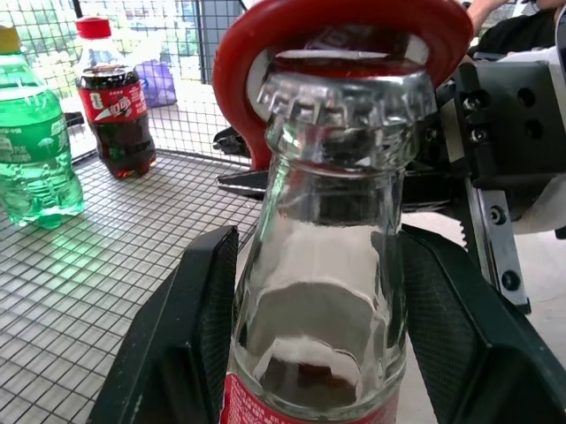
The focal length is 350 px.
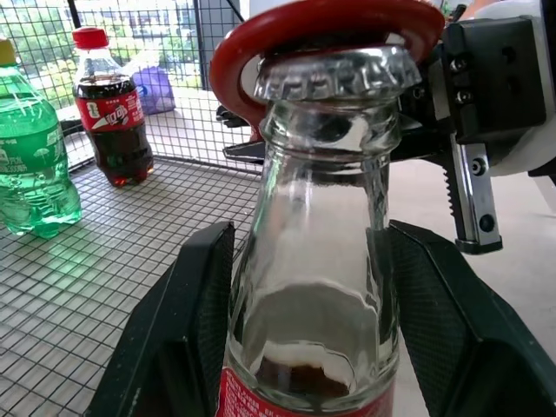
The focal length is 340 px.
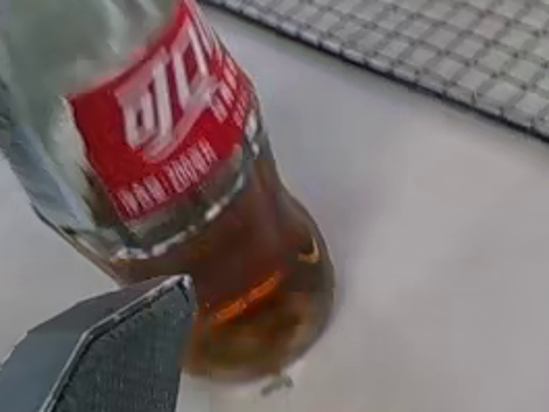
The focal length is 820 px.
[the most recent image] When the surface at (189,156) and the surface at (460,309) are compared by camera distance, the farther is the surface at (460,309).
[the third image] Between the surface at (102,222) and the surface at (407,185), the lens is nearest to the surface at (102,222).
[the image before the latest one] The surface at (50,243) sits eleven inches from the camera.
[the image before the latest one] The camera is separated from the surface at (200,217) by thirteen inches.
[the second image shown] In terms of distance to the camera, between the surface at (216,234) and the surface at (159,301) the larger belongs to the surface at (216,234).
